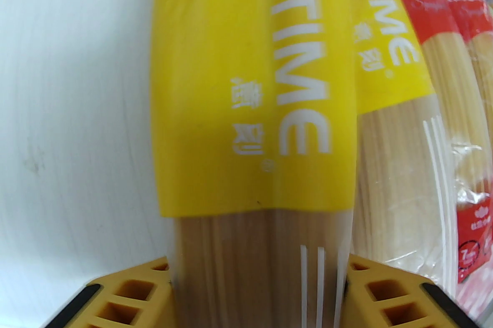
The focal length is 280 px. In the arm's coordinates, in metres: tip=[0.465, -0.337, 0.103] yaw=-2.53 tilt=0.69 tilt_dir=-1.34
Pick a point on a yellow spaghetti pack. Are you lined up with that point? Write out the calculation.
Yellow spaghetti pack: at (250, 60)
Spot straight below the gripper: (244, 258)
Error right in the picture ~ -0.006 m (as if seen from straight overhead; perspective puts the point's pixel right of the landing spot)
Error up in the picture ~ 0.061 m
Picture right, in the arm's axes = (cos(yaw), sin(yaw)) = (cos(-2.53), sin(-2.53)) = (-0.819, -0.574)
Picture up, in the arm's axes = (-sin(yaw), cos(yaw)) = (0.574, -0.819)
Move = error right * picture right + error up * picture up = -0.006 * (-0.819, -0.574) + 0.061 * (0.574, -0.819) = (0.040, -0.047) m
Goal = tip + move = (0.465, -0.337) + (0.040, -0.047) = (0.505, -0.384) m
Distance to move = sqrt(0.040**2 + (-0.047)**2) = 0.062 m
Lined up (within 0.02 m)? 0.062 >= 0.02, so no
